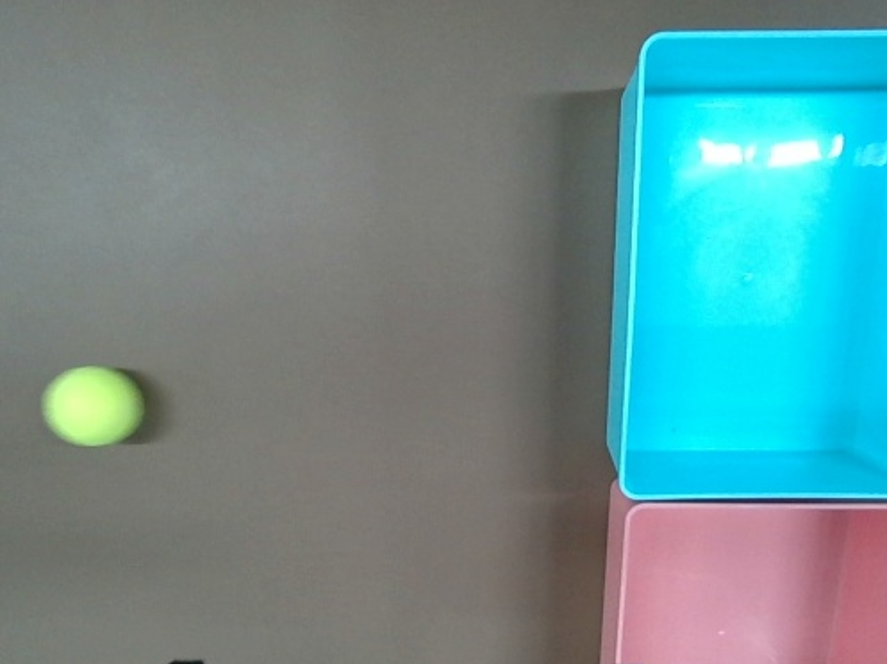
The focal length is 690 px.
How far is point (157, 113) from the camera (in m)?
0.551
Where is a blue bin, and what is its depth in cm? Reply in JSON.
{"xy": [804, 168], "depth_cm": 55.4}
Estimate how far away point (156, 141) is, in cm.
55.6
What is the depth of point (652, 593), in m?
0.644
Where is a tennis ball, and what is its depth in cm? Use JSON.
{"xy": [93, 404], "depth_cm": 56.3}
